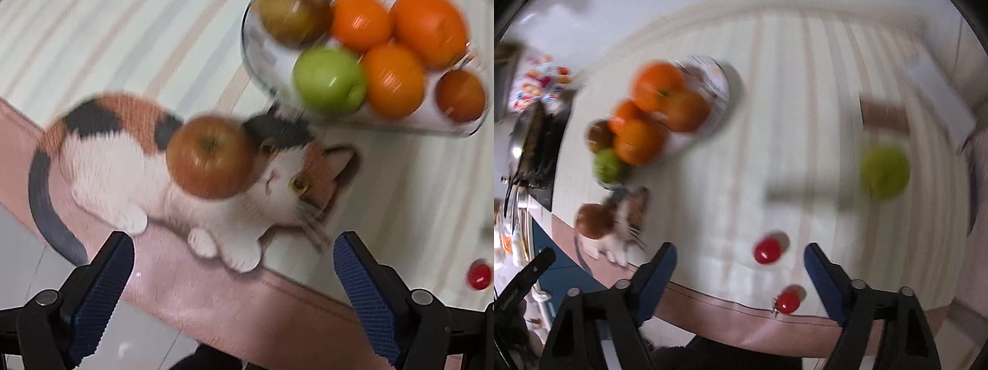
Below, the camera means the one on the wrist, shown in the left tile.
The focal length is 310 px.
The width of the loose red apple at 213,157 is 59 mm.
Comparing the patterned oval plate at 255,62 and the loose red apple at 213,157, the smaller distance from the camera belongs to the loose red apple.
